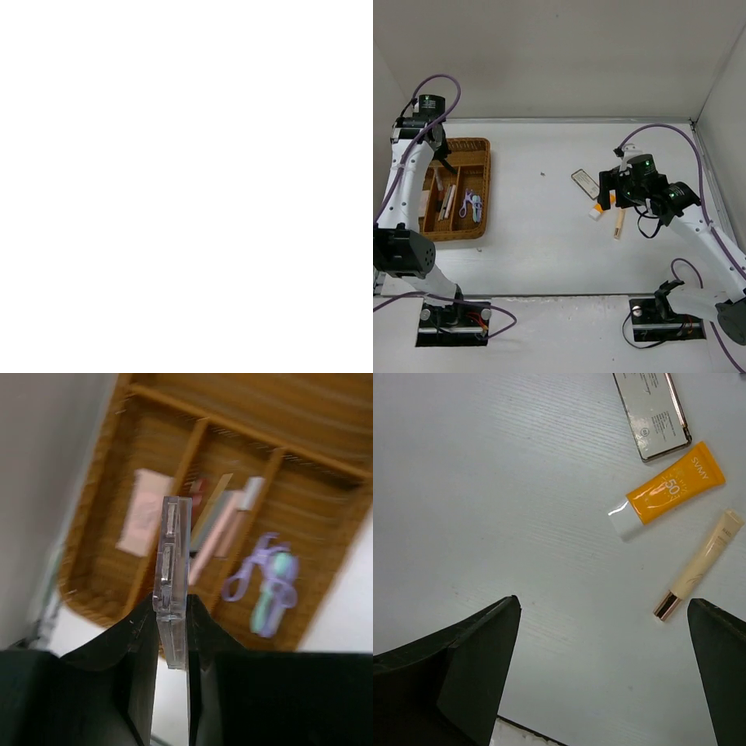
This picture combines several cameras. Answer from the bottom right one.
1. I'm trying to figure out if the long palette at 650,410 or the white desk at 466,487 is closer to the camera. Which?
long palette
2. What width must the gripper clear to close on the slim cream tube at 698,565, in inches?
0.8
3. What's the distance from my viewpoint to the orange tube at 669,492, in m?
0.305
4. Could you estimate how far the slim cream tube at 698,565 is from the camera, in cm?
30.8
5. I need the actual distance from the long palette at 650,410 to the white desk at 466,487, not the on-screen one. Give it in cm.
21.6
